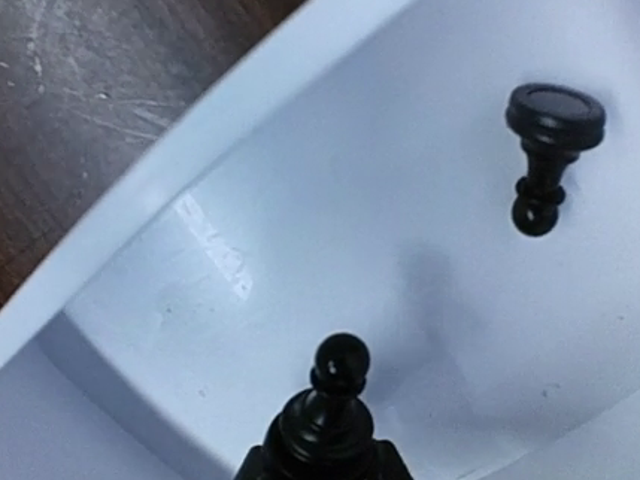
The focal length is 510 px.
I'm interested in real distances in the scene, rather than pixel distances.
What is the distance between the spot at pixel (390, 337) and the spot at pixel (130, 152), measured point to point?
6.1 cm.

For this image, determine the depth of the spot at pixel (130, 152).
9.1 cm.

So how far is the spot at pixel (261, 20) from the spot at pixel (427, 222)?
4.5 cm.

